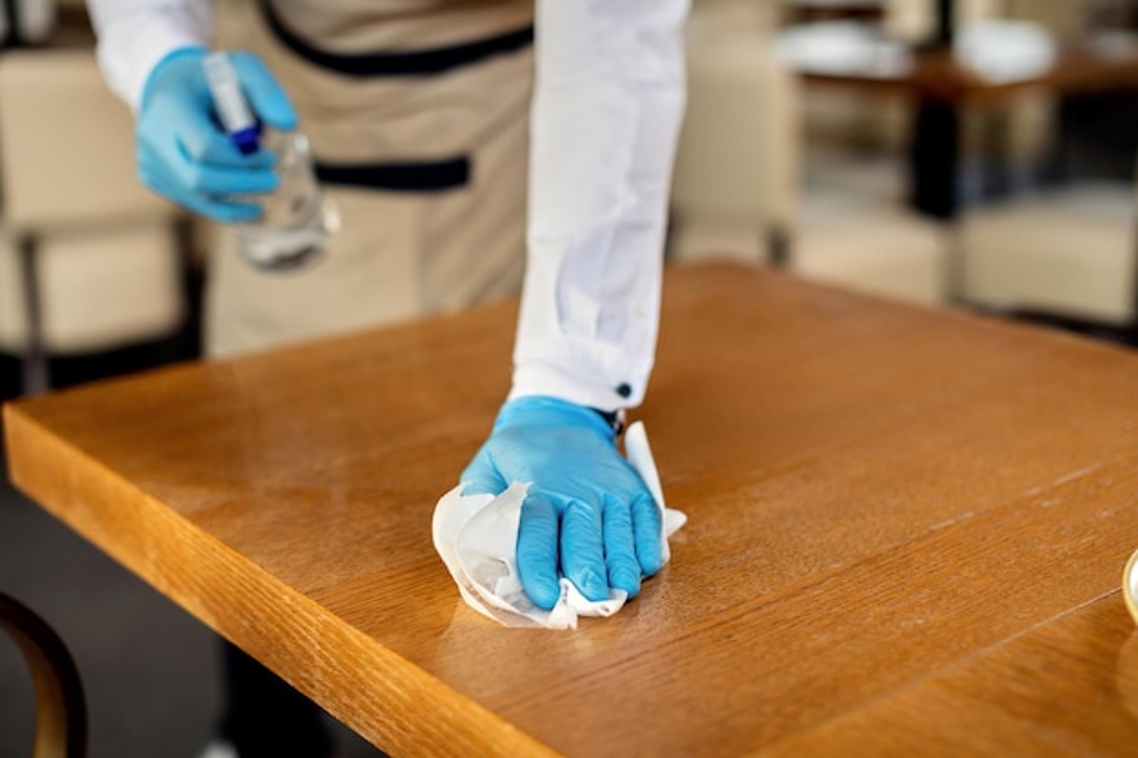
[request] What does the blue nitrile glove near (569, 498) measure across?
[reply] 0.08m
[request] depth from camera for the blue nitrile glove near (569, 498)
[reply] 1.41m
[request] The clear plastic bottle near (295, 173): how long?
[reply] 0.20m
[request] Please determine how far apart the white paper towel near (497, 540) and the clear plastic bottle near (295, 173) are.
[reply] 0.64m
